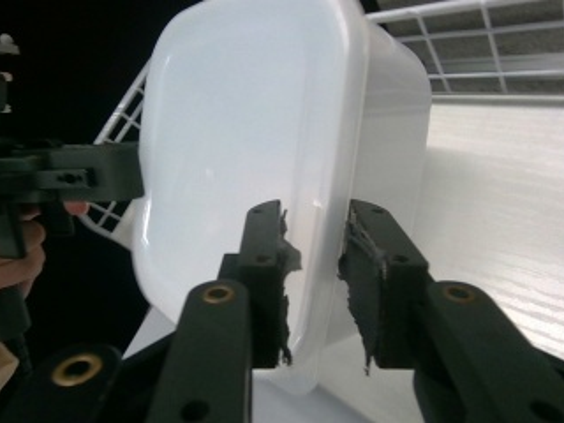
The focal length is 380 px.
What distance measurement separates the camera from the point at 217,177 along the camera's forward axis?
0.156 metres

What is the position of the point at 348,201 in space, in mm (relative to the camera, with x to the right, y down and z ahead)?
(17, -3, 100)

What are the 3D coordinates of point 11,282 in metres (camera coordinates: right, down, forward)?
(-0.149, 0.039, 0.209)

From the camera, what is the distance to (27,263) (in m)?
0.216

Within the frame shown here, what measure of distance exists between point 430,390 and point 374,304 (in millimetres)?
18

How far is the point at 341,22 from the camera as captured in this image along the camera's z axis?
96 mm

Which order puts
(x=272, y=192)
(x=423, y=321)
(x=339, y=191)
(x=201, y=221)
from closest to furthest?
(x=423, y=321) → (x=339, y=191) → (x=272, y=192) → (x=201, y=221)

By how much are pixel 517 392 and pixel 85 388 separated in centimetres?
5.6

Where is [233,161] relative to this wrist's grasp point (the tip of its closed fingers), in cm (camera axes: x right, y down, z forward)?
(-2.8, -2.8, 3.4)

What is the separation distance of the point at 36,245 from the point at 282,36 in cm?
19.2

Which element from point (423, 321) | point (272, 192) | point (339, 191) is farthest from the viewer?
point (272, 192)

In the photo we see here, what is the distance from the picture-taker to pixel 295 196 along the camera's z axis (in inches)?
4.16

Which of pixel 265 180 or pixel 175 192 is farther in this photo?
pixel 175 192

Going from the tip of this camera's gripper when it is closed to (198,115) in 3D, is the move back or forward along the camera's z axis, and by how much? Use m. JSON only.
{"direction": "forward", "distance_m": 0.050}

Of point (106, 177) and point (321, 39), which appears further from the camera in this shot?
point (106, 177)

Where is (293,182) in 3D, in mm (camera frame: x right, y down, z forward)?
(3, -8, 110)

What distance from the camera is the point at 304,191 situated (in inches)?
4.01

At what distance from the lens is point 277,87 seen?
0.391 ft

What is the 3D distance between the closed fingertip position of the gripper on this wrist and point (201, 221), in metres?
0.069

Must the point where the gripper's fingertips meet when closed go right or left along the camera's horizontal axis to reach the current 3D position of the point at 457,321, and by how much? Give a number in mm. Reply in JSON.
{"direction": "right", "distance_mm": 18}

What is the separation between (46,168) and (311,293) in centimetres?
15.2

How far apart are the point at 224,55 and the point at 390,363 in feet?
0.387

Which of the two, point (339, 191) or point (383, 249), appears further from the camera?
point (339, 191)

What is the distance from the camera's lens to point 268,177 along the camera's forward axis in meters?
0.126

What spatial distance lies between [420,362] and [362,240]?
0.027 meters

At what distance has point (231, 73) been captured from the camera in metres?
0.140

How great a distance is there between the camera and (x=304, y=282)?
0.320 feet
